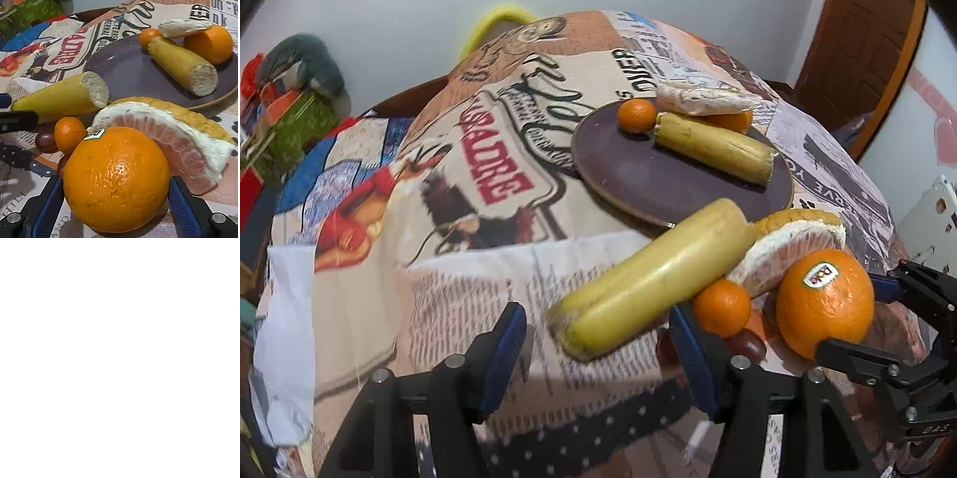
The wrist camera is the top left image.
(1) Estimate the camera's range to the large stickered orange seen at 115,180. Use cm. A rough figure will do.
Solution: 9
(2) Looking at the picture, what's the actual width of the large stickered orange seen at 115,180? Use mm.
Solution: 60
